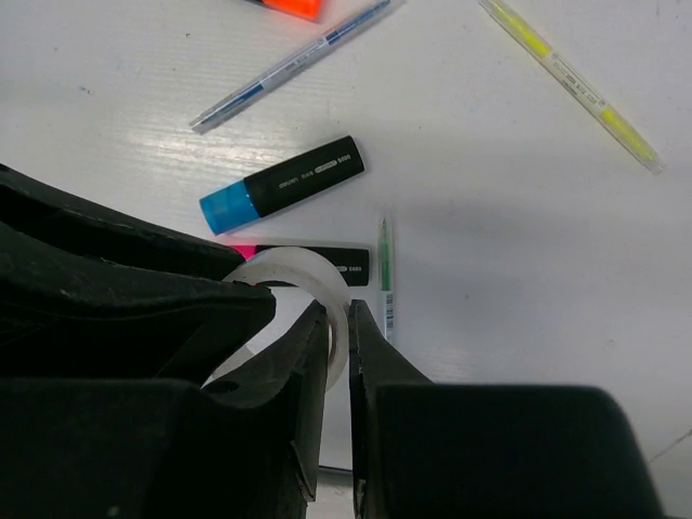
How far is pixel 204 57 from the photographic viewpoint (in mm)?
268

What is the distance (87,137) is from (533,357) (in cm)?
33.1

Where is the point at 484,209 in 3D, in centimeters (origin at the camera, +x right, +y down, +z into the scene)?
(8.3, -3.0, 27.1)

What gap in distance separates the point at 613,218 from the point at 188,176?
27.6 centimetres

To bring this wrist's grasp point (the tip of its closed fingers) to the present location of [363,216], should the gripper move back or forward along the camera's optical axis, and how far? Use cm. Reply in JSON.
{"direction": "forward", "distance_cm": 12.7}

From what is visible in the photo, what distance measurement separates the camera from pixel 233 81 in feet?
0.883

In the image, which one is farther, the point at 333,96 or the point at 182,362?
the point at 333,96

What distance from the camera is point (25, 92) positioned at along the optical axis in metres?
0.276

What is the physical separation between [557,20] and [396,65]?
101 millimetres

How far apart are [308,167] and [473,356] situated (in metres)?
0.164

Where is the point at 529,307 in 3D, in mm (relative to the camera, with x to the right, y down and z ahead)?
(114, 33, 278)

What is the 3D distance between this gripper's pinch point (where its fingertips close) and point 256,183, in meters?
0.140

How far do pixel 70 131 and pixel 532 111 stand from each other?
0.300 m

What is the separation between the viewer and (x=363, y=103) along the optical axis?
26.7 cm

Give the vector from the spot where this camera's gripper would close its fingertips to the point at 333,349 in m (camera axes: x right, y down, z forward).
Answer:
(-0.002, 0.012, -0.008)

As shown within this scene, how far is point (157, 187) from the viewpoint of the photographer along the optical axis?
0.919ft

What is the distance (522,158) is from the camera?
0.873ft

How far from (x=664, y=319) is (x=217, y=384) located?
0.301 meters

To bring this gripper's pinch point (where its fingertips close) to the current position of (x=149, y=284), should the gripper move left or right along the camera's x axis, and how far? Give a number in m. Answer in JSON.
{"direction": "left", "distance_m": 0.040}

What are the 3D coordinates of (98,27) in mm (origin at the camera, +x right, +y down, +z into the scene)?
(-165, -147, 269)

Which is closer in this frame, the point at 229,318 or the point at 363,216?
the point at 229,318

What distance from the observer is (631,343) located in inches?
10.92

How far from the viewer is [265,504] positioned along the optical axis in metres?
0.068

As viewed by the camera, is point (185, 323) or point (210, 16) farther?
point (210, 16)

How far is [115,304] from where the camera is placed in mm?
81
